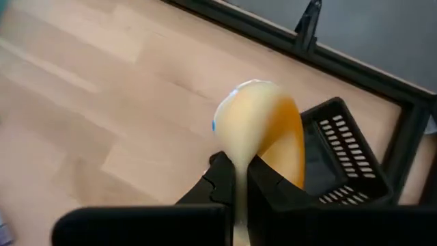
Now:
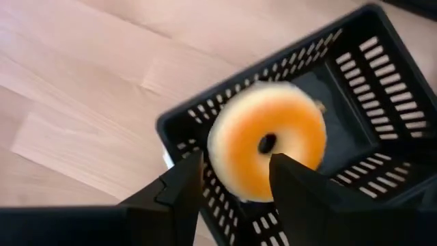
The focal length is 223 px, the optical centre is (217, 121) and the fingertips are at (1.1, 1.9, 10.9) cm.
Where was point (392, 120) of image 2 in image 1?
[353, 165]
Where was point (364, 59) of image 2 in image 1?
[335, 125]
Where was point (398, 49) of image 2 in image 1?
[352, 125]
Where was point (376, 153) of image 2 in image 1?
[345, 185]
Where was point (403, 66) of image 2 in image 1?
[355, 134]
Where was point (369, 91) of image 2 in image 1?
[339, 145]
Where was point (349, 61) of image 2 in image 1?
[327, 125]
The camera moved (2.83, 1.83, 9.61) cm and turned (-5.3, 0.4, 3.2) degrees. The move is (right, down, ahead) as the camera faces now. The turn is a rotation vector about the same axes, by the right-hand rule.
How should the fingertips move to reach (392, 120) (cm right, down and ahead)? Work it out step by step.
In image 1: (353, 165)
Lens distortion: small
Without the rotation = (353, 165) rotated by (5.3, -0.4, -3.2) degrees = (351, 136)
Shift in x = 351 - 392 = -41 px
Pixels from centre = 351 - 217 = 134 px
Depth = (focal length * move right - pixels from centre * move ahead) / shift = (223 * 2.83 - 134 * 9.61) / (-41) = (631.09 - 1287.74) / (-41) = -656.65 / (-41) = 16.0 cm
Right of the camera: about 12.7 cm
Down from the camera: about 0.0 cm
Offset = (right, down, depth) - fingertips = (12.7, 0.0, 16.0) - (1.1, 1.9, 10.9) = (11.6, -1.9, 5.1) cm
Is that point where the fingertips would close? no
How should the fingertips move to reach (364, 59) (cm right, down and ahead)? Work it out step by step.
In image 1: (335, 125)
Lens distortion: small
Without the rotation = (335, 125) rotated by (5.3, -0.4, -3.2) degrees = (333, 98)
Shift in y = 98 - 59 = 39 px
Pixels from centre = 98 - 121 = -23 px
Depth = (focal length * move down - pixels from centre * move ahead) / shift = (223 * 1.83 - (-23) * 9.61) / 39 = (408.09 - (-221.03)) / 39 = 629.12 / 39 = 16.1 cm
Right of the camera = (x - centre x) * depth / focal length = (364 - 217) * 16.1 / 223 = 10.6 cm
Down from the camera = (y - centre y) * depth / focal length = (59 - 121) * 16.1 / 223 = -4.5 cm
Offset = (right, down, depth) - fingertips = (10.6, -4.5, 16.1) - (1.1, 1.9, 10.9) = (9.5, -6.4, 5.2) cm
Is that point where the fingertips would close? no
